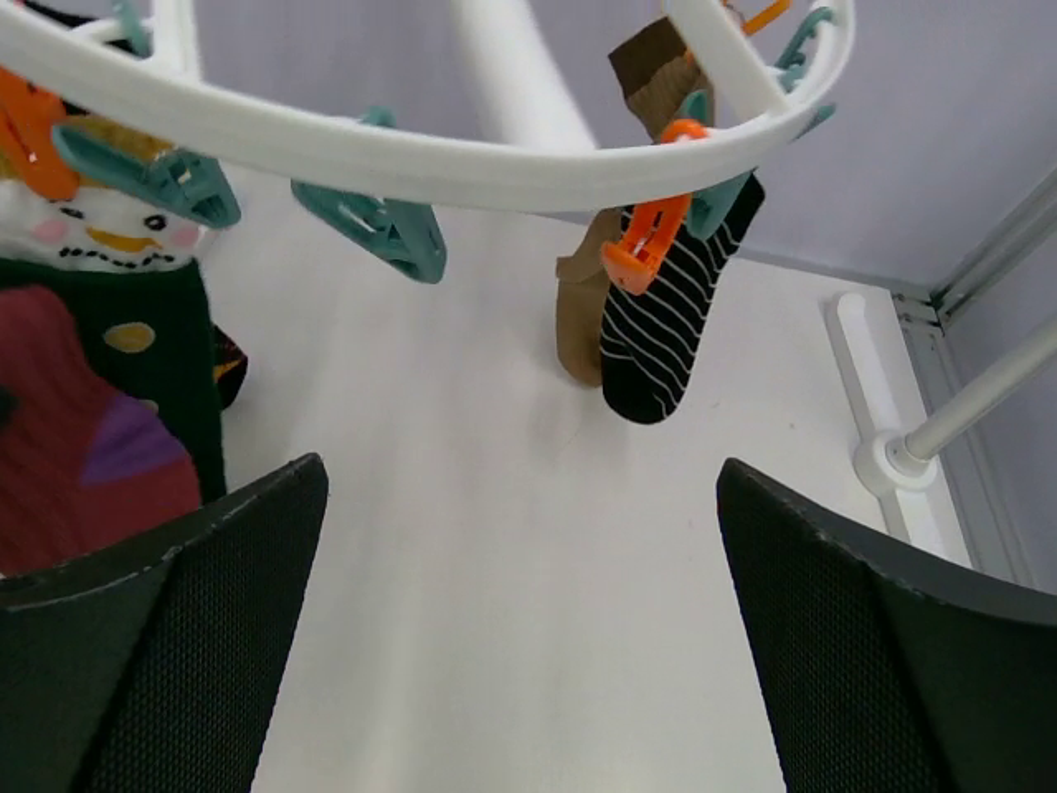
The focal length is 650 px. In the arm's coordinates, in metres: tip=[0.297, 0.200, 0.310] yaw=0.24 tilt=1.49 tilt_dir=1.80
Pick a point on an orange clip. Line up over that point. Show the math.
Orange clip: pixel (38, 169)
Where the gripper would land: (452, 704)
Gap right in the picture ≈ -0.151 m
Gap up in the picture ≈ 0.101 m
Picture right, in the arm's axes = (cos(yaw), sin(yaw)) = (cos(0.24), sin(0.24)) = (0.971, 0.238)
Picture up, in the arm's axes = (-sin(yaw), cos(yaw)) = (-0.238, 0.971)
Move = gap right * picture right + gap up * picture up = -0.151 * (0.971, 0.238) + 0.101 * (-0.238, 0.971) = (-0.171, 0.062) m
Goal = tip + move = (0.297, 0.200) + (-0.171, 0.062) = (0.126, 0.262) m
Length of the move = sqrt((-0.171)^2 + 0.062^2) = 0.182 m
Lined up before moving (within 0.02 m)? 0.182 >= 0.02, so no
